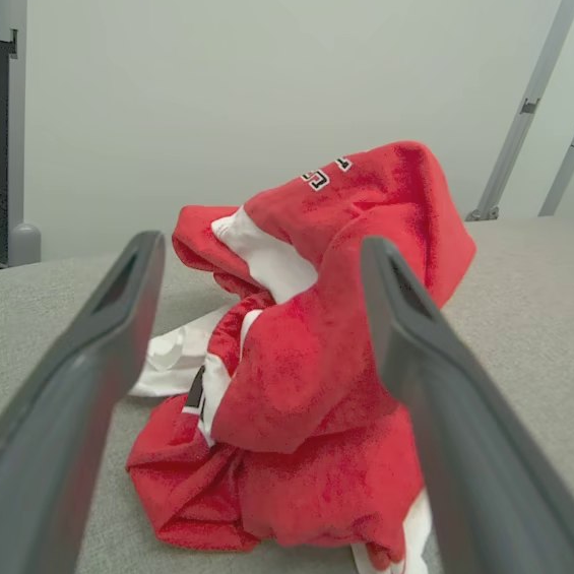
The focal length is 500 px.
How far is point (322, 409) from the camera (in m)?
0.181
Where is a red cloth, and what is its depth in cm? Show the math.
Position in the image: (307, 479)
Endpoints: (264, 538), (340, 159)
Apparent size = sqrt((340 - 264)^2 + (538 - 159)^2) = 387 px
Actual size ≈ 16.1 cm
Distance = focal length * actual size / apparent size = 500 * 16.1 / 387 = 20.8 cm
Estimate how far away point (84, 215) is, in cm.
72.1
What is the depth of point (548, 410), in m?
0.334
